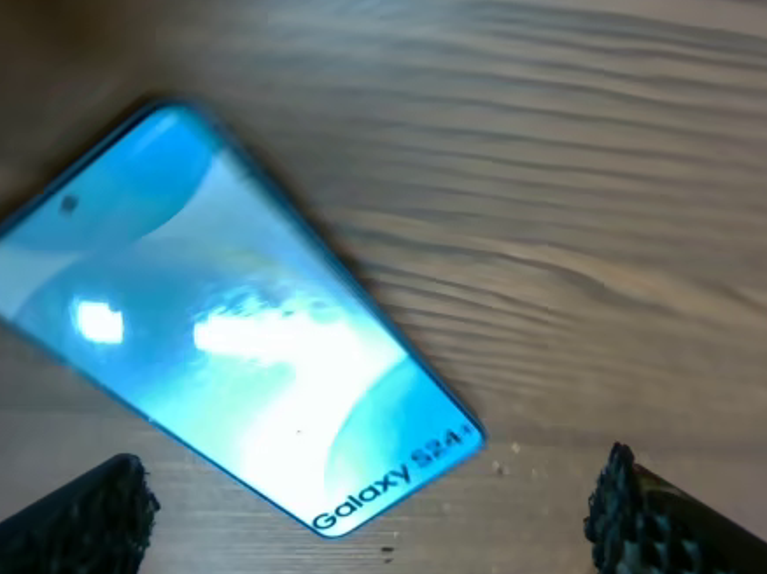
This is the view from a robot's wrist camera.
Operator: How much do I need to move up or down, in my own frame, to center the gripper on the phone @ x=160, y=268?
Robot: Up: 0.5 inches
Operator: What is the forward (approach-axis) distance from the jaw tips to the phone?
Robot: 2.4 inches
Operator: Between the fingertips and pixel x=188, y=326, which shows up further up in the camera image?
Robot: Pixel x=188, y=326
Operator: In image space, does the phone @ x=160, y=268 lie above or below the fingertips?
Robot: Above
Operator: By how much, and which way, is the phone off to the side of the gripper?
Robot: Left: 2.2 inches
